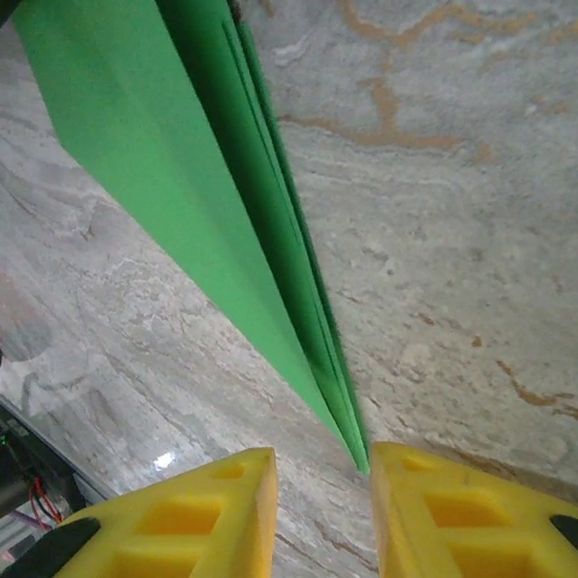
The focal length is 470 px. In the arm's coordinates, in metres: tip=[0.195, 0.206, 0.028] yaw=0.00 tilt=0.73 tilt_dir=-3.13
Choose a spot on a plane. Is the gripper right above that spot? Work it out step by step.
Plane: pixel (174, 157)
Where the gripper would land: (370, 426)
Offset right in the image ≈ -0.057 m
Offset up in the image ≈ 0.053 m
Image right, in the arm's axes = (cos(yaw), sin(yaw)) = (cos(0.00), sin(0.00)) = (1.000, 0.000)
Image up, in the arm's axes = (-sin(yaw), cos(yaw)) = (0.000, 1.000)
Move = offset right × image right + offset up × image up = -0.057 × (1.000, 0.000) + 0.053 × (0.000, 1.000) = (-0.057, 0.053) m
New position = tip + move = (0.195, 0.206) + (-0.057, 0.053) = (0.138, 0.259) m
Length of the move = √((-0.057)² + 0.053²) = 0.078 m
Lined up (within 0.02 m)? 0.078 ≥ 0.02, so no
